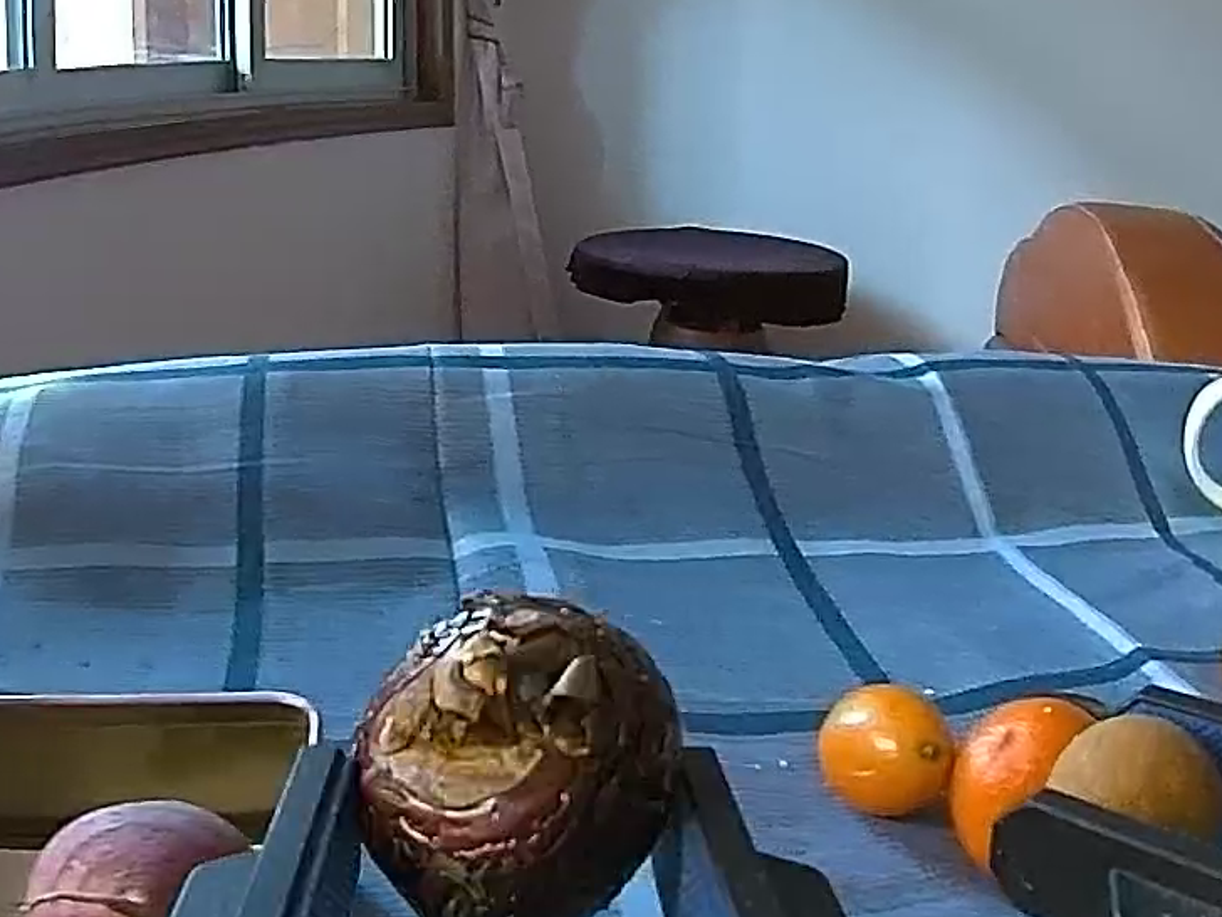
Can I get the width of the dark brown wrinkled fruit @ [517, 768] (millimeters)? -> That'd be about 34 millimeters.
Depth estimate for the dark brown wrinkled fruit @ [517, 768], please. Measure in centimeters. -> 10 centimeters or so.
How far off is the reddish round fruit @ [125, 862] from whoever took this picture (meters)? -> It's about 0.18 meters away.
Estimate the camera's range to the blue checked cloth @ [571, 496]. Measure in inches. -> 16 inches, roughly.
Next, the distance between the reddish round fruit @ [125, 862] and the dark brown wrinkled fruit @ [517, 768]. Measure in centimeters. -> ~11 centimeters
